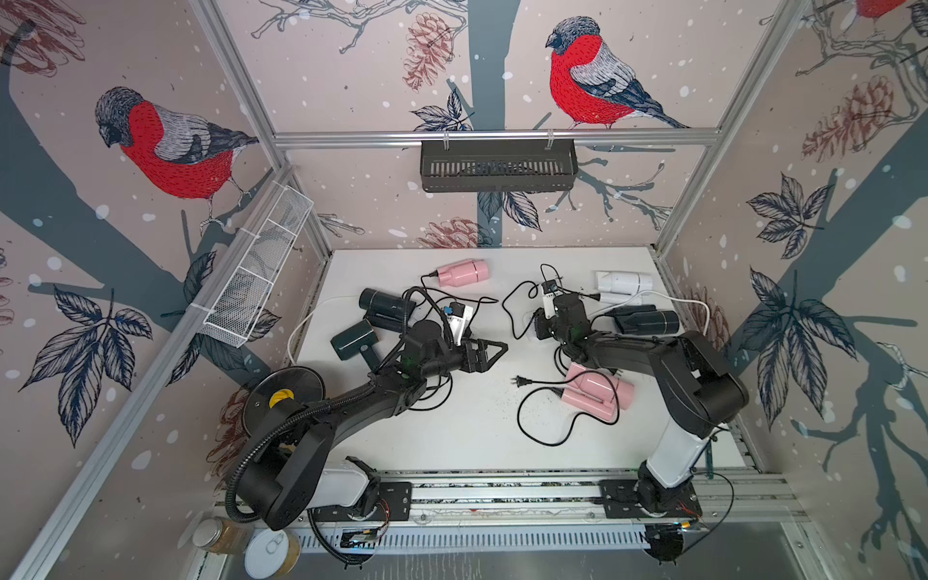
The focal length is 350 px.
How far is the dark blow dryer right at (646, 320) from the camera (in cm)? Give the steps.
Edge pixels: (614, 320), (677, 320)
Real span: about 17.0 cm
Span in the image = 677 - 614 = 63 px
Distance from the camera = focal length * real span / span in the image = 350 * 17.0 / 63 = 94.4 cm
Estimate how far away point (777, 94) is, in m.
0.841
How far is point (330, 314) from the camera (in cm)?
106.1
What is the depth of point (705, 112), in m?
0.909
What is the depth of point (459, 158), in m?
0.959
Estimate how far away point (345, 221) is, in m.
1.185
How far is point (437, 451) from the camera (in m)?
0.846
